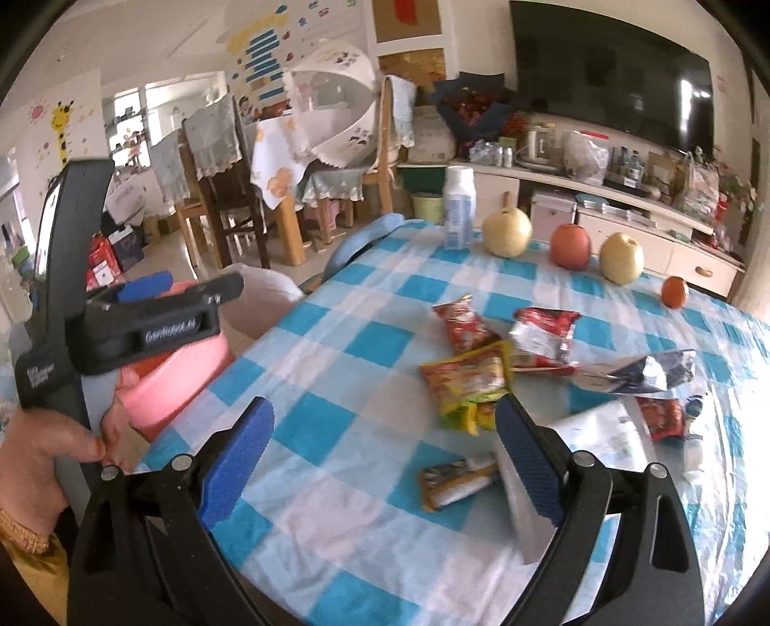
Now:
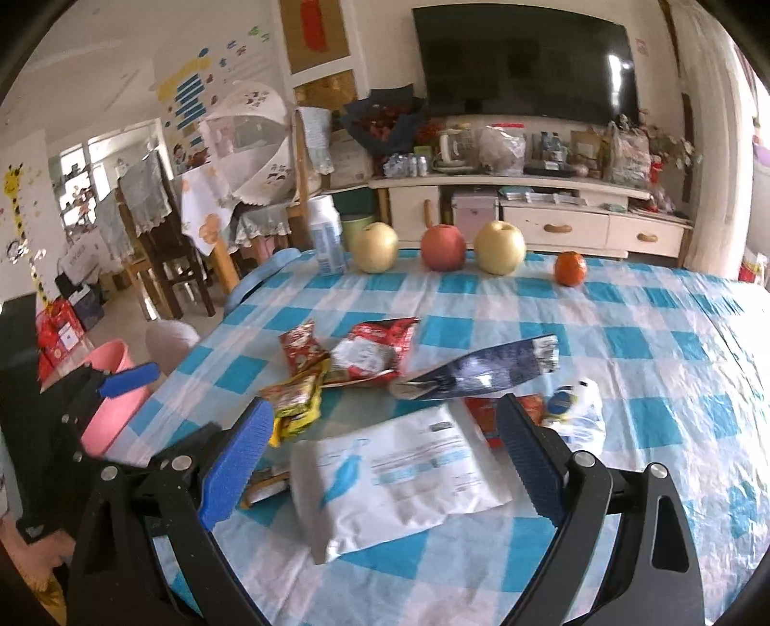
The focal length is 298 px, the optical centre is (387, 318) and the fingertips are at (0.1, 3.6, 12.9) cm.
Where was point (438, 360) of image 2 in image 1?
[594, 357]
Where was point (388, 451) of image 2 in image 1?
[595, 441]
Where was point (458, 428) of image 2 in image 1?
[632, 422]
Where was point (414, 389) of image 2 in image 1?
[603, 382]
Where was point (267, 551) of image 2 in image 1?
[460, 559]
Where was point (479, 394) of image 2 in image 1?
[644, 393]
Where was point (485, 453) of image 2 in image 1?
[650, 446]
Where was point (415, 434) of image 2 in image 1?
[610, 425]
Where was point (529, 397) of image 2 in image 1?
[674, 400]
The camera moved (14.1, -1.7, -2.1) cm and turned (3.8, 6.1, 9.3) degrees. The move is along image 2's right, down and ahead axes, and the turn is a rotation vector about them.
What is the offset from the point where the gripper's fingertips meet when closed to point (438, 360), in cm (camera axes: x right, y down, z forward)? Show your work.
In image 1: (594, 357)
Lens distortion: too large to triangulate
Estimated depth ≈ 29.6 cm
Right of the camera = (x − centre x) × depth / focal length = (438 − 387) × 29.6 / 298 = 5.1 cm
Down from the camera = (y − centre y) × depth / focal length = (360 − 318) × 29.6 / 298 = 4.2 cm
From the fingertips = (right, down, depth) − fingertips = (5.1, 4.2, 29.6) − (0.1, 3.6, 12.9) = (5.0, 0.6, 16.7) cm
Is that point where the fingertips would close? no
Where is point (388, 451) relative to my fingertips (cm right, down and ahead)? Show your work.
In image 1: (595, 441)
Lens distortion: too large to triangulate
Estimated depth ≈ 19.0 cm
Right of the camera ≈ 0.1 cm
Down from the camera ≈ 9.1 cm
From the fingertips = (right, down, depth) − fingertips = (0.1, 9.1, 19.0) − (0.1, 3.6, 12.9) = (0.0, 5.5, 6.1) cm
Is that point where the fingertips would close? no
